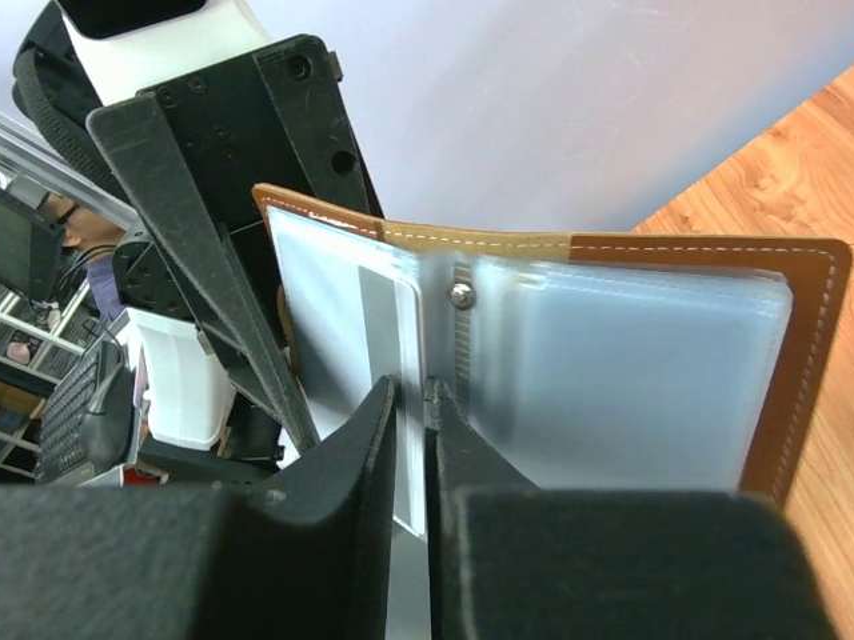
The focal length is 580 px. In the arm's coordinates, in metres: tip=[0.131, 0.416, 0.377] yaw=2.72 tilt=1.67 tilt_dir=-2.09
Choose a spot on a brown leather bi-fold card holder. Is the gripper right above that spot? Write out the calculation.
Brown leather bi-fold card holder: at (626, 347)
Going straight down, the gripper lands at: (416, 392)
Error right in the image ≈ 0.054 m
Error up in the image ≈ -0.014 m, ignoring height (the point only appears above the landing spot because of the viewpoint)
Image right, in the arm's axes = (cos(yaw), sin(yaw)) = (cos(2.72), sin(2.72)) = (-0.912, 0.409)
Image up, in the arm's axes = (-sin(yaw), cos(yaw)) = (-0.409, -0.912)
Move = error right · image right + error up · image up = 0.054 · (-0.912, 0.409) + (-0.014) · (-0.409, -0.912) = (-0.044, 0.035) m
Target = tip + move = (0.131, 0.416) + (-0.044, 0.035) = (0.087, 0.451) m
Length of the move = √((-0.044)² + 0.035²) = 0.056 m
Lined up (within 0.02 m)? 0.056 ≥ 0.02, so no
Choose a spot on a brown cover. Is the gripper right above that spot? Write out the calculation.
Brown cover: at (811, 260)
Going straight down, the gripper lands at: (416, 392)
Error right in the image ≈ 0.089 m
Error up in the image ≈ -0.014 m, ignoring height (the point only appears above the landing spot because of the viewpoint)
Image right, in the arm's axes = (cos(yaw), sin(yaw)) = (cos(2.72), sin(2.72)) = (-0.912, 0.409)
Image up, in the arm's axes = (-sin(yaw), cos(yaw)) = (-0.409, -0.912)
Move = error right · image right + error up · image up = 0.089 · (-0.912, 0.409) + (-0.014) · (-0.409, -0.912) = (-0.075, 0.049) m
Target = tip + move = (0.131, 0.416) + (-0.075, 0.049) = (0.056, 0.465) m
Length of the move = √((-0.075)² + 0.049²) = 0.090 m
Lined up (within 0.02 m)? 0.090 ≥ 0.02, so no
